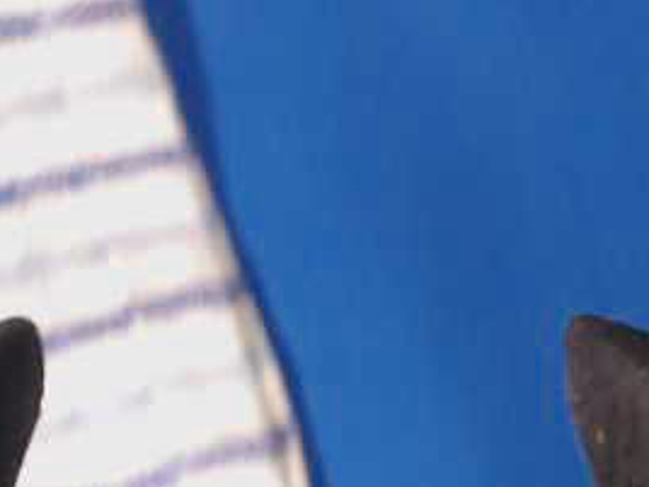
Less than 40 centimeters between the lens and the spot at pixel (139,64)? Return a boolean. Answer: true
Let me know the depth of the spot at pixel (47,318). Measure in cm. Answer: 26.3 centimeters.
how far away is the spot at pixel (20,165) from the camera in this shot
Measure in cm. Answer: Depth: 26.9 centimeters.
